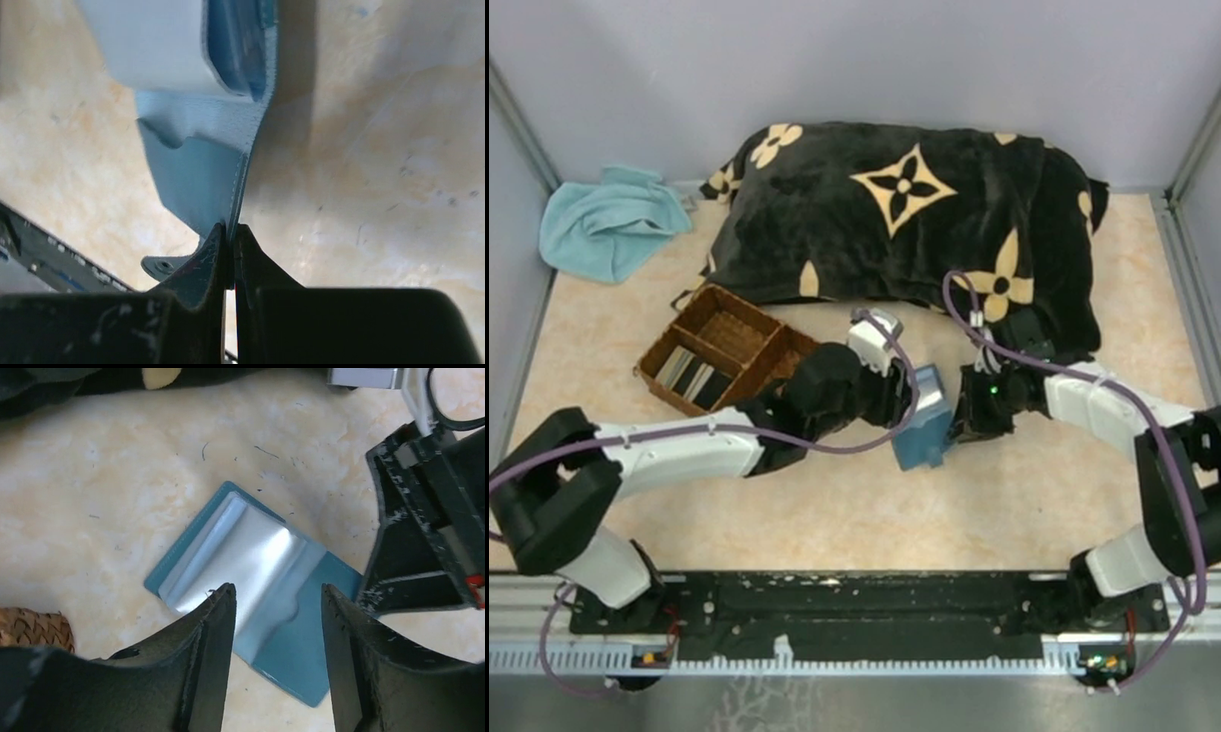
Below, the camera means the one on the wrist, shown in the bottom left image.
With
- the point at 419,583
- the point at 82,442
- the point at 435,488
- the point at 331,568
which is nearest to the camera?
the point at 435,488

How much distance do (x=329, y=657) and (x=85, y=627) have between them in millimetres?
188

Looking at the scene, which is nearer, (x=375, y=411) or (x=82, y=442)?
(x=82, y=442)

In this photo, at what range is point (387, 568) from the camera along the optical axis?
0.639 feet

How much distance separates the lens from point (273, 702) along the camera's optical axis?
0.24 metres

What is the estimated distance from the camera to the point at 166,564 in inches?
10.03

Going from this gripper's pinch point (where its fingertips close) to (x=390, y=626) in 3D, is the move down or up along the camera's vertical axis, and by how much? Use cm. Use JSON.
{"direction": "down", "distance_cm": 4.5}

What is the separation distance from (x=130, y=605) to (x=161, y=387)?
18.4cm

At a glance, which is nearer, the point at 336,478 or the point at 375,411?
the point at 336,478

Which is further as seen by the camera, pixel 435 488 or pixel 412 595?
pixel 412 595

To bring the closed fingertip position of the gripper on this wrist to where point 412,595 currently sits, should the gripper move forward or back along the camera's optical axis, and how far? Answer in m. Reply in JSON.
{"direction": "forward", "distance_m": 0.044}

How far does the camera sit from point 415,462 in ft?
0.46

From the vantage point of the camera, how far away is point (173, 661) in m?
0.07

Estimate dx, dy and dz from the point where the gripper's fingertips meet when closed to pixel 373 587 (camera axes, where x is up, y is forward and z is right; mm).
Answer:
(-5, 59, 70)

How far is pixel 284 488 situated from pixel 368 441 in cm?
10.6

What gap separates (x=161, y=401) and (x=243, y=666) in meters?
0.24

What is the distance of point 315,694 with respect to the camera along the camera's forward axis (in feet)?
0.77

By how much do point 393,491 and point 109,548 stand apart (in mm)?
204

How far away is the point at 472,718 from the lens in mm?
35

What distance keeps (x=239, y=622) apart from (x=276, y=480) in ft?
0.42

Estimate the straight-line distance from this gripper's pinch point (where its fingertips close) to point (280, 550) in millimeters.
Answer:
92

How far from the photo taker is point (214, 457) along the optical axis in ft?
0.95

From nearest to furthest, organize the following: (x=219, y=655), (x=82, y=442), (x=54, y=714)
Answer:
(x=54, y=714) → (x=219, y=655) → (x=82, y=442)

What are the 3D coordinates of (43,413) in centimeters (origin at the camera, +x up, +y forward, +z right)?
(11.0, 28.1, -16.0)

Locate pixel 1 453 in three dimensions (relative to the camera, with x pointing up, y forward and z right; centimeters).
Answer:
(7.3, 26.8, -18.3)

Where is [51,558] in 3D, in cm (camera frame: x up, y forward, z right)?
(-0.6, 25.2, -13.8)

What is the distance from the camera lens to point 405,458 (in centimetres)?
14.2
